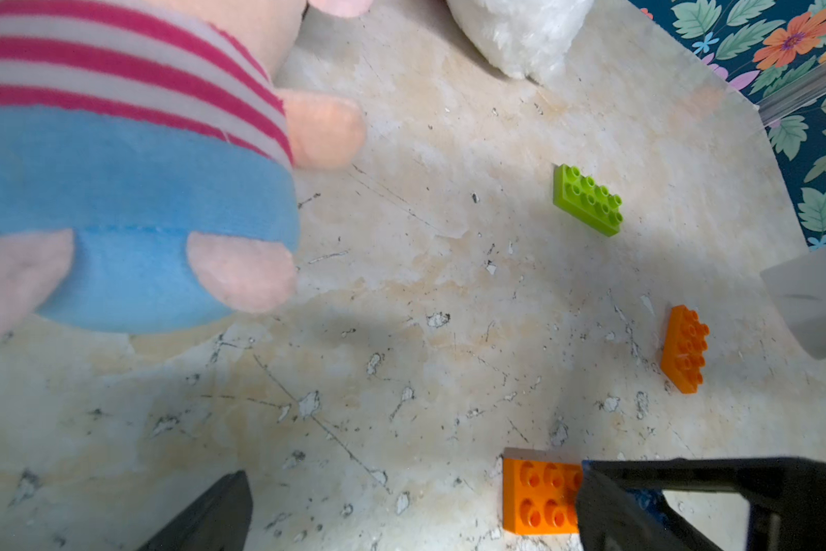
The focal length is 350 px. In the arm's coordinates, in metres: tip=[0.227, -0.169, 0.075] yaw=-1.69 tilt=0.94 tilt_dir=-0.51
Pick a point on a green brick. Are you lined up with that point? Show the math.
Green brick: at (586, 198)
Spot straight below the gripper: (348, 472)
Error right in the image ≈ 0.166 m
Error up in the image ≈ 0.171 m
Image right, in the arm's axes = (cos(yaw), sin(yaw)) = (cos(-1.69), sin(-1.69)) = (-0.119, -0.993)
Image up, in the arm's axes = (-sin(yaw), cos(yaw)) = (0.993, -0.119)
Move = error right × image right + error up × image up = 0.166 × (-0.119, -0.993) + 0.171 × (0.993, -0.119) = (0.150, -0.185) m
Target = tip + move = (0.227, -0.169) + (0.150, -0.185) = (0.377, -0.354) m
Length of the move = √(0.150² + (-0.185)²) = 0.238 m
Lined up (within 0.02 m)? 0.238 ≥ 0.02, so no
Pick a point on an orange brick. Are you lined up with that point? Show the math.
Orange brick: at (541, 485)
Spot straight below the gripper: (348, 472)
Error right in the image ≈ 0.097 m
Error up in the image ≈ -0.009 m
Image right, in the arm's axes = (cos(yaw), sin(yaw)) = (cos(-1.69), sin(-1.69)) = (-0.119, -0.993)
Image up, in the arm's axes = (-sin(yaw), cos(yaw)) = (0.993, -0.119)
Move = error right × image right + error up × image up = 0.097 × (-0.119, -0.993) + (-0.009) × (0.993, -0.119) = (-0.020, -0.095) m
Target = tip + move = (0.227, -0.169) + (-0.020, -0.095) = (0.207, -0.264) m
Length of the move = √((-0.020)² + (-0.095)²) = 0.097 m
Lined up (within 0.02 m)? 0.097 ≥ 0.02, so no
